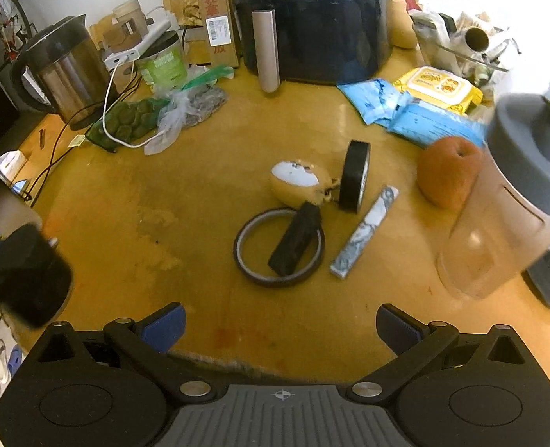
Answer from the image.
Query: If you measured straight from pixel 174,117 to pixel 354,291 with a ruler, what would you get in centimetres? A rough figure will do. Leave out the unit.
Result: 38
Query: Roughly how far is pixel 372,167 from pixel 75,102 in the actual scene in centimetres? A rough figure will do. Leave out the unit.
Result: 64
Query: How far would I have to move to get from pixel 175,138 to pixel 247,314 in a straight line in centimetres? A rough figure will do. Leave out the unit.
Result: 30
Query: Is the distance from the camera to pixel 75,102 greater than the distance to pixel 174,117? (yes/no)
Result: yes
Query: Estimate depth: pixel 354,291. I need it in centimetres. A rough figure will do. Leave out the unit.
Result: 25
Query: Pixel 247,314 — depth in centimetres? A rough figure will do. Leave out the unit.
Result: 26
